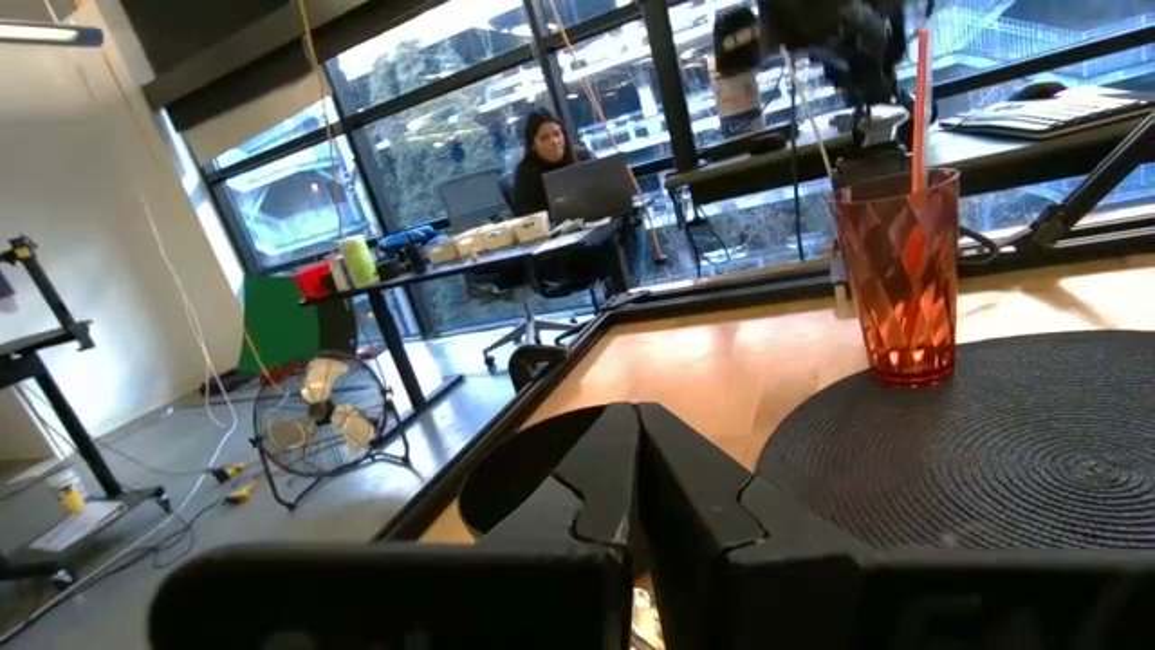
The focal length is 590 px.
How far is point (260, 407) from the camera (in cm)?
255.2
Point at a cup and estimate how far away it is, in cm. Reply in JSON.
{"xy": [896, 224], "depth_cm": 43.1}
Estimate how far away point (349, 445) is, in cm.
254.8
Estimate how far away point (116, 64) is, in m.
3.95
